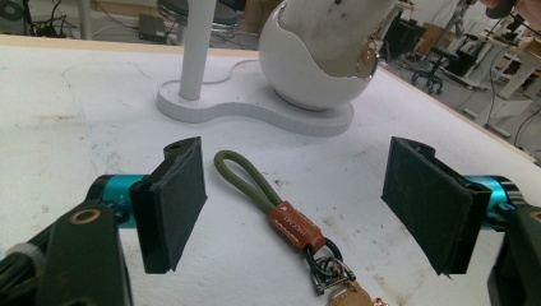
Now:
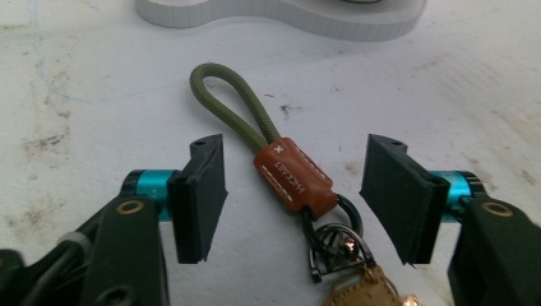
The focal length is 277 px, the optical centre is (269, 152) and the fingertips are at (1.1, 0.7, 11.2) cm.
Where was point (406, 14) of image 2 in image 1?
[343, 120]
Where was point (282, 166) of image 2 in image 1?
[288, 219]
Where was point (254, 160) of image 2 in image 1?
[266, 217]
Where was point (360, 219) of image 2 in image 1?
[340, 254]
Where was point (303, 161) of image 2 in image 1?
[299, 216]
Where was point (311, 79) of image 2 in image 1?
[290, 162]
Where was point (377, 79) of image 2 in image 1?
[332, 163]
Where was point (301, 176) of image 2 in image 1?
[301, 225]
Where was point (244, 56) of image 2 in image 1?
[243, 145]
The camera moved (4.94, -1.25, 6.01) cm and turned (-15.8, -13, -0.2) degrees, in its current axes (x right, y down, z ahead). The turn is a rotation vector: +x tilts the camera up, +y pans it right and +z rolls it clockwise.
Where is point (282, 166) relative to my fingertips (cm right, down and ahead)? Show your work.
Match in image 1: (288, 219)
Lens distortion: small
Corrected for the turn = (288, 219) rotated by (15.8, 13, 0.2) degrees = (352, 142)
Disparity in x = 352 − 282 = 70 px
Pixels from centre = 352 − 269 = 83 px
Depth = (focal length × move right − pixels from centre × move ahead) ÷ disparity = (277 × 4.94 − 83 × 6.01) ÷ 70 = (1368.38 − 498.83) ÷ 70 = 869.55 ÷ 70 = 12.4 cm
Right of the camera = (x − centre x) × depth ÷ focal length = (282 − 269) × 12.4 ÷ 277 = 0.6 cm
Down from the camera = (y − centre y) × depth ÷ focal length = (166 − 152) × 12.4 ÷ 277 = 0.6 cm
Offset = (right, down, depth) − fingertips = (0.6, 0.6, 12.4) − (1.1, 0.7, 11.2) = (-0.5, -0.1, 1.2) cm
Between the fingers? maybe
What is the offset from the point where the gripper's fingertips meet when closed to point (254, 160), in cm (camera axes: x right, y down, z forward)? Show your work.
Match in image 1: (266, 217)
Lens distortion: small
Corrected for the turn = (266, 217) rotated by (15.8, 13, 0.2) degrees = (329, 140)
Disparity in x = 329 − 254 = 75 px
Pixels from centre = 329 − 269 = 60 px
Depth = (focal length × move right − pixels from centre × move ahead) ÷ disparity = (277 × 4.94 − 60 × 6.01) ÷ 75 = (1368.38 − 360.6) ÷ 75 = 1007.78 ÷ 75 = 13.4 cm
Right of the camera = (x − centre x) × depth ÷ focal length = (254 − 269) × 13.4 ÷ 277 = -0.7 cm
Down from the camera = (y − centre y) × depth ÷ focal length = (160 − 152) × 13.4 ÷ 277 = 0.4 cm
Offset = (right, down, depth) − fingertips = (-0.7, 0.4, 13.4) − (1.1, 0.7, 11.2) = (-1.8, -0.3, 2.2) cm
Between the fingers? no
